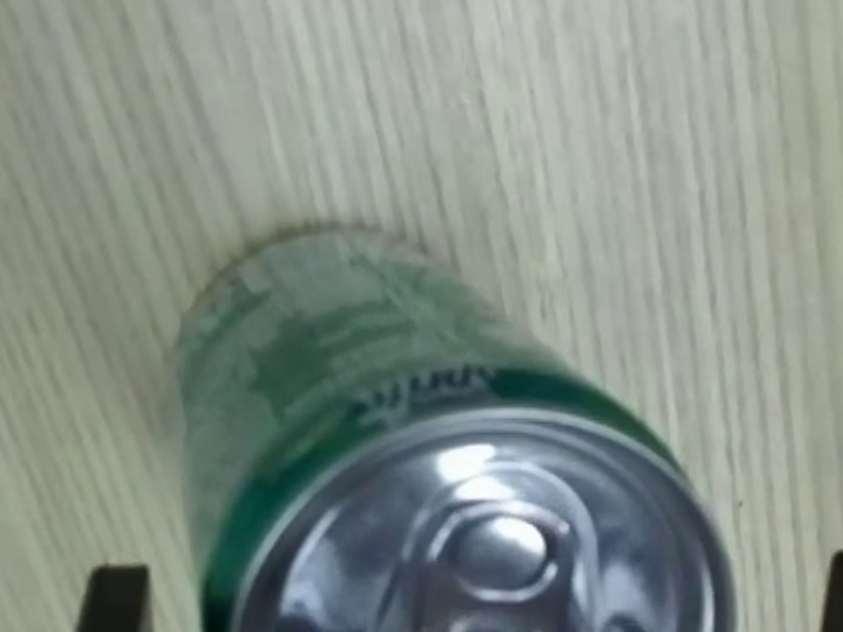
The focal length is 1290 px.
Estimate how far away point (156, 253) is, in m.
0.220
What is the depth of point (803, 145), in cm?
22.5
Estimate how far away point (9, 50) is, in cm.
20.6
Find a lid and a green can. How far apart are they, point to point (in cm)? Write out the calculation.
Lid: at (484, 620), depth ~ 13.5 cm
Green can: at (452, 528), depth ~ 13.2 cm
Difference in the image plane ~ 1.0 cm
Depth difference = 13.5 - 13.2 = 0.3 cm
Distance = sqrt(difference in the image plane**2 + depth difference**2) = sqrt(1.0**2 + 0.3**2) = 1.0 cm
